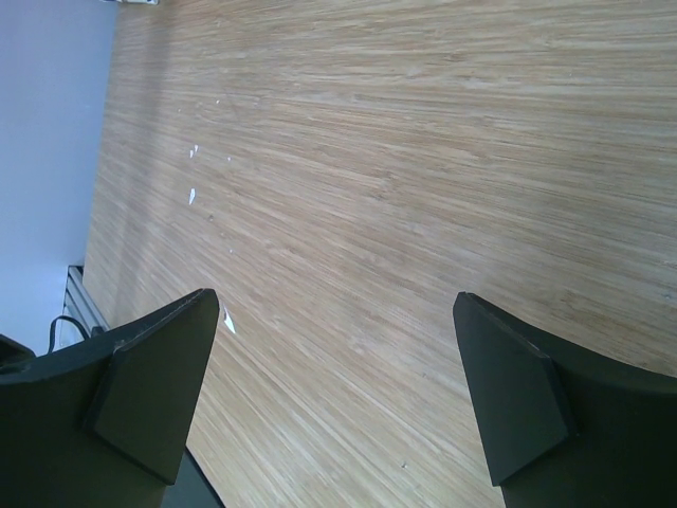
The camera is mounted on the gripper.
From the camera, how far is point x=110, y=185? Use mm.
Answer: 578 mm.
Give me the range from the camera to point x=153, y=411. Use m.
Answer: 0.102 m.
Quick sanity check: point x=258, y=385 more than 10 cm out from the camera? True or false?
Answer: True.
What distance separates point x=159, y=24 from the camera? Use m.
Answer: 0.475 m.
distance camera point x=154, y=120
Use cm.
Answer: 47.0 cm.
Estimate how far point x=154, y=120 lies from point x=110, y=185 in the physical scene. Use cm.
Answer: 16.5 cm.
